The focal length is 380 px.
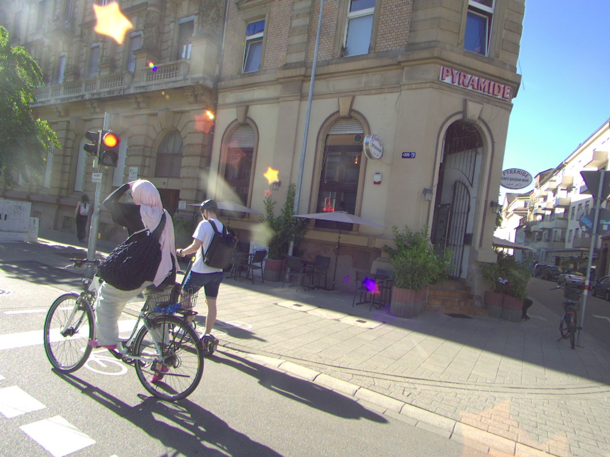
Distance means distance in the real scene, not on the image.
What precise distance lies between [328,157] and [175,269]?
358 inches

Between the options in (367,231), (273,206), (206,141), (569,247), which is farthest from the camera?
(569,247)

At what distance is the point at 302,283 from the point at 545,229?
5827 centimetres

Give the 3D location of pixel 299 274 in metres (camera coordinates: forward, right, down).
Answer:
(10.01, -0.13, 1.19)

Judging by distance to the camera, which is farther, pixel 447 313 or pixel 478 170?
pixel 478 170

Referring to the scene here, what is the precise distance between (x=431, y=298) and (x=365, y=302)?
2022 mm

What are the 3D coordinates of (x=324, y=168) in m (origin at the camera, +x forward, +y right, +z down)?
(11.63, 0.59, -1.77)

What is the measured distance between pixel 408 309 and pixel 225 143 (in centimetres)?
896

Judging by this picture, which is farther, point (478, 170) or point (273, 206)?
point (273, 206)

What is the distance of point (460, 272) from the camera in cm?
1077

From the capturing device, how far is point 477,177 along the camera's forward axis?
1063cm

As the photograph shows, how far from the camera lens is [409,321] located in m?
7.90

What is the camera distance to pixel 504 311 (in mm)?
9815

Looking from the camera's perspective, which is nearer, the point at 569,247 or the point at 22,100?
the point at 22,100

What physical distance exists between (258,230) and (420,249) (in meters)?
5.35

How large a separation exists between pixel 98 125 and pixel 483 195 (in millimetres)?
16974

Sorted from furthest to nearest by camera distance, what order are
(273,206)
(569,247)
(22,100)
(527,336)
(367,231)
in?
(569,247) > (22,100) > (273,206) > (367,231) > (527,336)

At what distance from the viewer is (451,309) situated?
31.3ft

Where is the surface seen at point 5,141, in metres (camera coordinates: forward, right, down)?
(13.01, -10.28, -2.87)

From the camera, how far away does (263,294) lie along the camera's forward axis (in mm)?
8888

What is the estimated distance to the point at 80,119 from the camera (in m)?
18.7

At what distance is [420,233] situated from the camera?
9.73 m

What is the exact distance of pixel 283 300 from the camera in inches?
335
